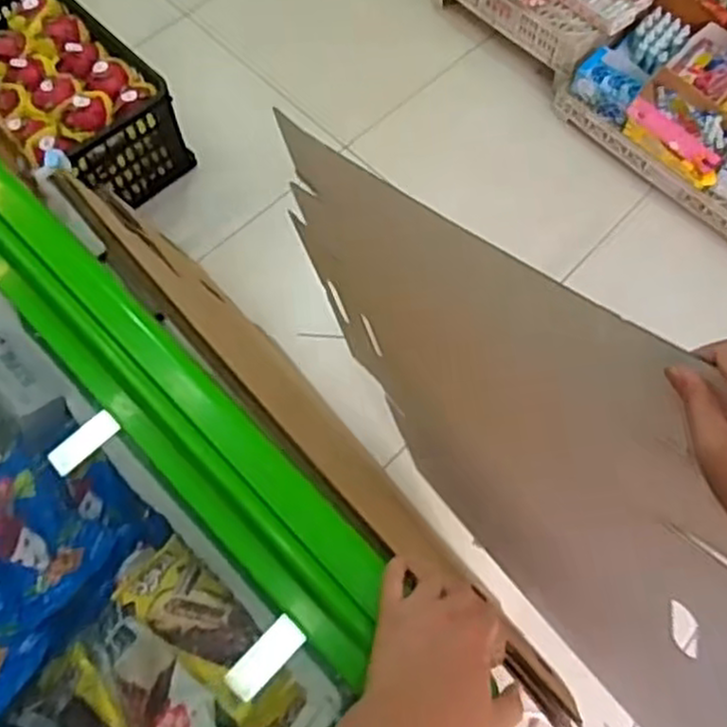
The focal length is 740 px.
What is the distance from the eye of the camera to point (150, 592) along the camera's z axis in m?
0.804

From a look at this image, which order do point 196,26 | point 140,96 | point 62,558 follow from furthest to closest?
point 196,26 > point 140,96 > point 62,558

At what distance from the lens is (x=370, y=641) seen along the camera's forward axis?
58.5cm

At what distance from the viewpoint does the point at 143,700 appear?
81.3cm

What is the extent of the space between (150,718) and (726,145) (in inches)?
56.35

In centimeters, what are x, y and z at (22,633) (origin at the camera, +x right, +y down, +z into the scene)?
(-32.0, 24.7, 81.0)

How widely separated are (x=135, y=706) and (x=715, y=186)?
1379 millimetres

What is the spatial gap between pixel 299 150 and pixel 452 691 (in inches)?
24.26

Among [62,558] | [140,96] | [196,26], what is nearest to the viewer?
[62,558]

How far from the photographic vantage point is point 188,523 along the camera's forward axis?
27.06 inches

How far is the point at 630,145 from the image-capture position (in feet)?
5.143

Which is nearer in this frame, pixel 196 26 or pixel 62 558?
pixel 62 558

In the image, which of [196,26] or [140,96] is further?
[196,26]

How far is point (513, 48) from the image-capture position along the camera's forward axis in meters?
1.757

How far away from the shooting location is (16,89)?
1.498 meters

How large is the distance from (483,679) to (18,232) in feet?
1.843

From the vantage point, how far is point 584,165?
1.729 metres

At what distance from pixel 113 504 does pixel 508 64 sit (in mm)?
1444

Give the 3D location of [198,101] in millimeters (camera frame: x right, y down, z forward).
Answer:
(-367, -606, 1649)

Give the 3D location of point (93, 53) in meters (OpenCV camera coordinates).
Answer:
(-0.557, -0.660, 1.531)

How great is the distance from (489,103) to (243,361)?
3.662ft

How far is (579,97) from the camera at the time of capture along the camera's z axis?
160.6cm
